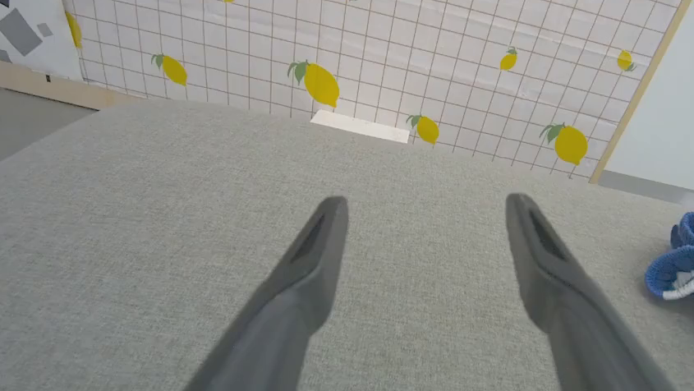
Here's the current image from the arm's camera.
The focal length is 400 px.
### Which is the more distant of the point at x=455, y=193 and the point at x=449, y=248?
the point at x=455, y=193

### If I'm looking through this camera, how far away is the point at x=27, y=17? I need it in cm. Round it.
98 cm

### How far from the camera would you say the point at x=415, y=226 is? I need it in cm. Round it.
29 cm

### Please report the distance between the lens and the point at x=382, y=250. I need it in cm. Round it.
27 cm

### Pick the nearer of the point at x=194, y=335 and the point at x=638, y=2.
the point at x=194, y=335

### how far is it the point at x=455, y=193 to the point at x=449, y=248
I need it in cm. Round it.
8 cm

